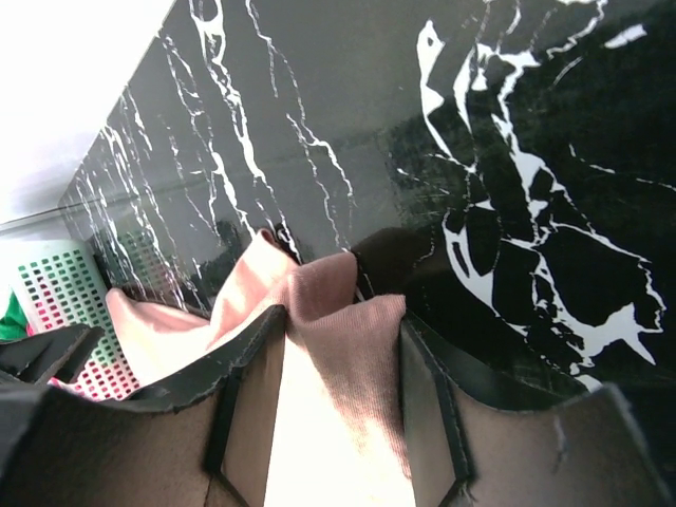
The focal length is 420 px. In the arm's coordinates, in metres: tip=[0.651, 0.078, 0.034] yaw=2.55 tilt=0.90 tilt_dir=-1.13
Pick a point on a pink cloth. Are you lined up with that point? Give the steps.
Pink cloth: pixel (339, 448)
Where the gripper would land if it went straight down: (337, 311)
Offset right in the picture ~ 0.015 m
Offset up in the picture ~ -0.046 m
Picture right, in the arm's axes = (cos(yaw), sin(yaw)) = (cos(2.55), sin(2.55)) = (-0.830, 0.558)
Picture up, in the arm's axes = (-sin(yaw), cos(yaw)) = (-0.558, -0.830)
Move = offset right * picture right + offset up * picture up = 0.015 * (-0.830, 0.558) + (-0.046) * (-0.558, -0.830) = (0.013, 0.047) m
Goal = tip + move = (0.651, 0.078) + (0.013, 0.047) = (0.664, 0.125) m
Length of the move = sqrt(0.013**2 + 0.047**2) = 0.049 m
Lined up (within 0.02 m)? 0.049 >= 0.02, so no
